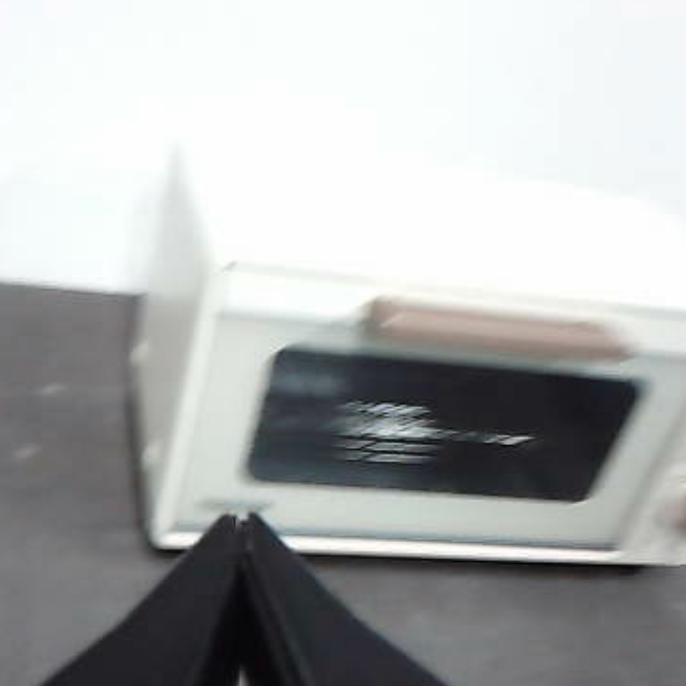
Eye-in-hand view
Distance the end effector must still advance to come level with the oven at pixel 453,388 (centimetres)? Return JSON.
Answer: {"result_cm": 32.9}
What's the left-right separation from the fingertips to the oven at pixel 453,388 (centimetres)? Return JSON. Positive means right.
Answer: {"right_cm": 11.5}
